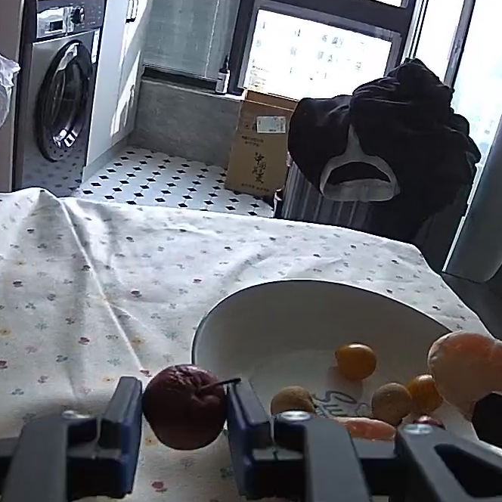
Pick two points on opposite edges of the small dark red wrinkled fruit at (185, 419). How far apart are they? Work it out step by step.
Real size ≈ 2.3 cm
Edge pixels: (185, 364), (185, 450)
Size in the image = 450 − 364 = 86 px
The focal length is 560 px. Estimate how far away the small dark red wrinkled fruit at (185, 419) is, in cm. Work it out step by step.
Distance from the camera = focal length × real size ÷ size in the image = 560 × 2.3 ÷ 86 = 15.0 cm
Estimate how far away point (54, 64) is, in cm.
170.4
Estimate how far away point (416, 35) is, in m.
2.344
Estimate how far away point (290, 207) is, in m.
1.357
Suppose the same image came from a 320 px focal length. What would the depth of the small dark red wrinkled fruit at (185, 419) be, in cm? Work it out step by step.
Distance from the camera = focal length × real size ÷ size in the image = 320 × 2.3 ÷ 86 = 8.6 cm
